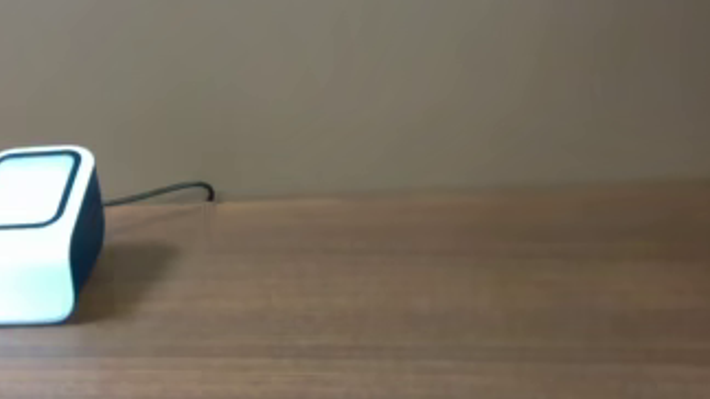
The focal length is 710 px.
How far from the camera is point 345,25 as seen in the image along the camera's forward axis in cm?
57.7

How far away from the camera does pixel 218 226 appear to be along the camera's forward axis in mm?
589

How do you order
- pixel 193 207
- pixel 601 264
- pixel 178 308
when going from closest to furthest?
pixel 178 308 → pixel 601 264 → pixel 193 207

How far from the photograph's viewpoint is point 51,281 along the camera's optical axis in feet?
1.463

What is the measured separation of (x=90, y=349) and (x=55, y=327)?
43 millimetres

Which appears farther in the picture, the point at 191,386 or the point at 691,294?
the point at 691,294

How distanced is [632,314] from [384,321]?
150 mm

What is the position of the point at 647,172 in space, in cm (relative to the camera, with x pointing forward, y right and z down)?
(63.8, 24.5, -2.3)

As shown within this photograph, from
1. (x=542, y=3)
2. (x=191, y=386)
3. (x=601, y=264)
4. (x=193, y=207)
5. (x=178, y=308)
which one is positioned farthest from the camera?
(x=193, y=207)

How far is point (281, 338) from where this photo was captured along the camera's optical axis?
0.440 metres

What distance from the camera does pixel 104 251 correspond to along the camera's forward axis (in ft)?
1.817

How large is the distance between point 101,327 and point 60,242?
6.3 cm

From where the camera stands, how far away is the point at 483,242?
0.550m

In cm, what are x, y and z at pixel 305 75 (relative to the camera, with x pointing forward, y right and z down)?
(59.4, -4.3, -10.3)

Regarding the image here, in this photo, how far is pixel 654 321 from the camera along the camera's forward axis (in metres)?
0.449

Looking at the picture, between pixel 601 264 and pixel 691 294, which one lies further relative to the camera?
pixel 601 264

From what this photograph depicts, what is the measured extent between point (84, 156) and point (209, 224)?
5.00 inches

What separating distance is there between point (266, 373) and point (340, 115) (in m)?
0.267

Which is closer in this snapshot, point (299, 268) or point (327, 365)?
point (327, 365)

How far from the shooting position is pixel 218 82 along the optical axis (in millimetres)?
594

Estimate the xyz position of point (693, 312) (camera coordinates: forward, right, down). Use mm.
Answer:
(458, 203, 69)

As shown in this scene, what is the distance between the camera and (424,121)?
0.614 m

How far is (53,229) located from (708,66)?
0.515 metres
